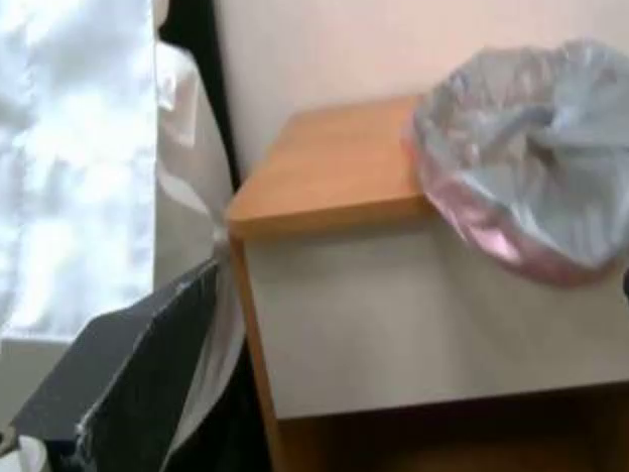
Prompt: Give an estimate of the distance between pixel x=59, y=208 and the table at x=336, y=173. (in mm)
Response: around 316 millimeters

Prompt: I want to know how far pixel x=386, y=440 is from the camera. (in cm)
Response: around 72.6 centimeters

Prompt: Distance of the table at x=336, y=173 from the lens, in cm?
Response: around 46.4 centimeters

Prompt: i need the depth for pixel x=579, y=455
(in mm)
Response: around 627 millimeters

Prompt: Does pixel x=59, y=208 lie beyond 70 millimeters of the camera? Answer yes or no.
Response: yes

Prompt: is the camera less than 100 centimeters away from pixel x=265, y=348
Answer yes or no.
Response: yes

